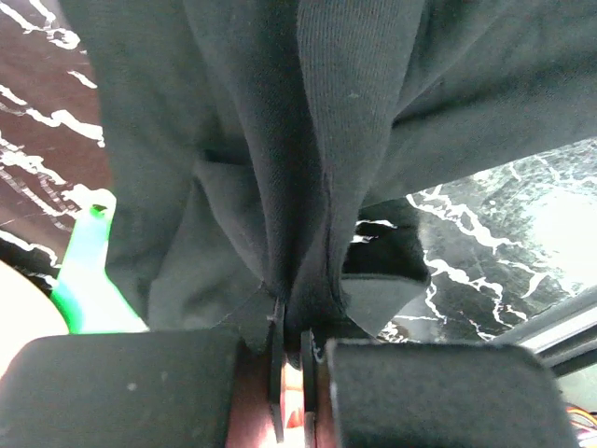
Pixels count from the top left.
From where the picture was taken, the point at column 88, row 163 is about 234 millimetres away.
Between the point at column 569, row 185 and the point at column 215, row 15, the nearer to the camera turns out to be the point at column 215, row 15.
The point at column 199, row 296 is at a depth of 258 millimetres.
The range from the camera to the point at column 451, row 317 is 258 millimetres.
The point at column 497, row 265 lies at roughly 224 millimetres from the camera.
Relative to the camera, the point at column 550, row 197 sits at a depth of 192 millimetres.
